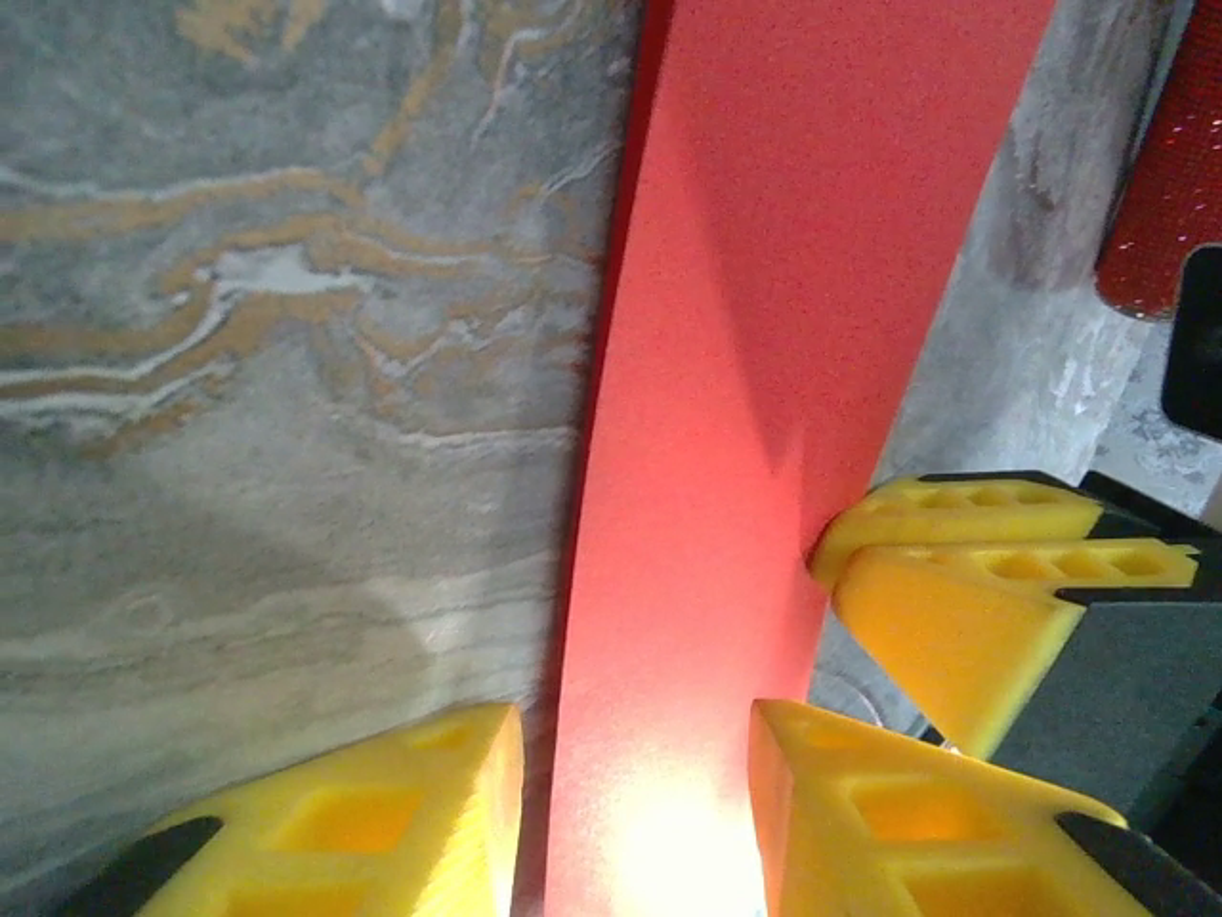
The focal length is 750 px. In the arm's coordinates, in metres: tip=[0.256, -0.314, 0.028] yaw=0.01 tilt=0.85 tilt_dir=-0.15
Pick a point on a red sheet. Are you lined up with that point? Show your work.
Red sheet: pixel (821, 138)
Where the gripper would land if lowered straight down: (551, 682)
Gap right in the picture ≈ 0.051 m
Gap up in the picture ≈ 0.062 m
Picture right, in the arm's axes = (cos(yaw), sin(yaw)) = (cos(0.01), sin(0.01)) = (1.000, 0.010)
Picture up, in the arm's axes = (-sin(yaw), cos(yaw)) = (-0.010, 1.000)
Move = gap right × picture right + gap up × picture up = 0.051 × (1.000, 0.010) + 0.062 × (-0.010, 1.000) = (0.050, 0.063) m
Target = tip + move = (0.256, -0.314) + (0.050, 0.063) = (0.306, -0.251) m
Distance to move = √(0.050² + 0.063²) = 0.080 m
Lined up (within 0.02 m)? 0.080 ≥ 0.02, so no
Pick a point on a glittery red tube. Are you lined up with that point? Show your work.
Glittery red tube: pixel (1169, 214)
Where the gripper would land if lowered straight down: (551, 682)
Gap right in the picture ≈ 0.249 m
Gap up in the picture ≈ 0.017 m
Picture right, in the arm's axes = (cos(yaw), sin(yaw)) = (cos(0.01), sin(0.01)) = (1.000, 0.010)
Picture up, in the arm's axes = (-sin(yaw), cos(yaw)) = (-0.010, 1.000)
Move = gap right × picture right + gap up × picture up = 0.249 × (1.000, 0.010) + 0.017 × (-0.010, 1.000) = (0.249, 0.019) m
Target = tip + move = (0.256, -0.314) + (0.249, 0.019) = (0.505, -0.295) m
Distance to move = √(0.249² + 0.019²) = 0.250 m
Lined up (within 0.02 m)? 0.250 ≥ 0.02, so no
